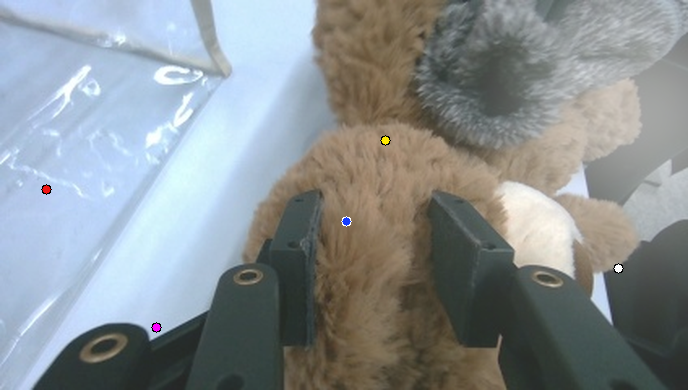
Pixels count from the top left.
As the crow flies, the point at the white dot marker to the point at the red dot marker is 467 mm.
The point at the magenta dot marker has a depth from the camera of 181 mm.
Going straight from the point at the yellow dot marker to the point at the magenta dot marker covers 151 mm.
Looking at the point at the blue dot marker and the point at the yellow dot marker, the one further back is the point at the yellow dot marker.
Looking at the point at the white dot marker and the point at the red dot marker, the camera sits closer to the point at the red dot marker.
